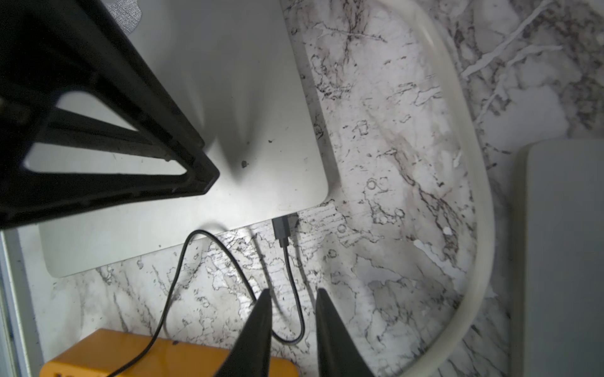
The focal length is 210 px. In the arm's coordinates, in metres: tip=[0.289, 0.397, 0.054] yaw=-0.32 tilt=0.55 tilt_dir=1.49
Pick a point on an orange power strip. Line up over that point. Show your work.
Orange power strip: pixel (108, 348)
Where the gripper would land: (305, 273)
Error right in the image ≈ -0.128 m
Error up in the image ≈ -0.049 m
Image right, in the arm's axes = (cos(yaw), sin(yaw)) = (cos(-0.32), sin(-0.32)) = (0.949, -0.315)
Image up, in the arm's axes = (-sin(yaw), cos(yaw)) = (0.315, 0.949)
Move = error right × image right + error up × image up = -0.128 × (0.949, -0.315) + (-0.049) × (0.315, 0.949) = (-0.137, -0.006) m
Goal = tip + move = (0.289, 0.397) + (-0.137, -0.006) = (0.152, 0.391) m
Distance to move = √((-0.137)² + (-0.006)²) = 0.137 m
Lined up before moving (within 0.02 m)? 0.137 ≥ 0.02, so no
